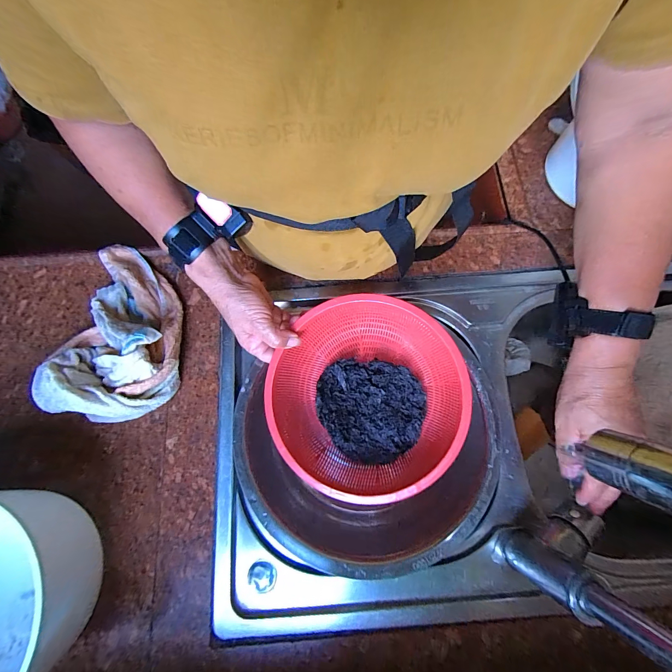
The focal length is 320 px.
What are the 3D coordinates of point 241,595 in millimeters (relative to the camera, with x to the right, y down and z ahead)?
(-107, 298, 370)

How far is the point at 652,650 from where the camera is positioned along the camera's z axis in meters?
0.207

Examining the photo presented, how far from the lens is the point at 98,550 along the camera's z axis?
37.9cm

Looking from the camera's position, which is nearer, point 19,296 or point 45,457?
point 45,457

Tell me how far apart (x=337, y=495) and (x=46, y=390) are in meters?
0.359

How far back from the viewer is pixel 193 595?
14.43 inches

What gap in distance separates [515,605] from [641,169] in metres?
0.451

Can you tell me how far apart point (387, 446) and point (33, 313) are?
52.9cm

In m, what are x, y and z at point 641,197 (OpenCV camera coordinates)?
(0.238, -0.108, 0.249)

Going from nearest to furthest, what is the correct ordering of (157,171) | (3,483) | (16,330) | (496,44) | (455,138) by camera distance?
(496,44)
(455,138)
(157,171)
(3,483)
(16,330)

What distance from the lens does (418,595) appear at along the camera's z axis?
36.8 centimetres

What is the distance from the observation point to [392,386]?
411 millimetres

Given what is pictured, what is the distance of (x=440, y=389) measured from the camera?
40.1 centimetres

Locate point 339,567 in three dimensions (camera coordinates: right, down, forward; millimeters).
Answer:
(5, 270, 372)

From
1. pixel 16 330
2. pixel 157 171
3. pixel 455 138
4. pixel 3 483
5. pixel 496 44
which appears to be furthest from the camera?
pixel 16 330

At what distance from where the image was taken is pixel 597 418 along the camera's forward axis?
0.284m

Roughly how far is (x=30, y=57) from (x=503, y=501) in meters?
0.594

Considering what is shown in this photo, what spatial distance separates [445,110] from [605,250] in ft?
0.651

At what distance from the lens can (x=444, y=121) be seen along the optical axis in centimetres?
19.0

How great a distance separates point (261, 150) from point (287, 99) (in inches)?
1.43

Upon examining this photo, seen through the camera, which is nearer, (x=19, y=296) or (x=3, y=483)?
(x=3, y=483)

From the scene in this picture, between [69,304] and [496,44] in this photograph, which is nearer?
[496,44]

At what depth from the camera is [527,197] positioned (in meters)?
0.497
